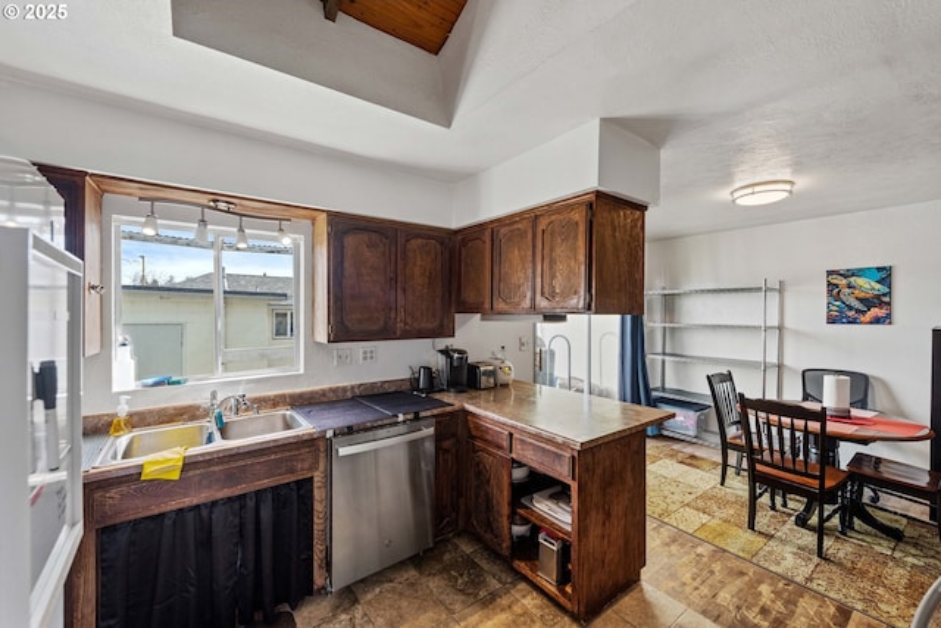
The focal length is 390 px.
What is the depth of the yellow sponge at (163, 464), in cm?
164.2
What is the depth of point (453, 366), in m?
2.906
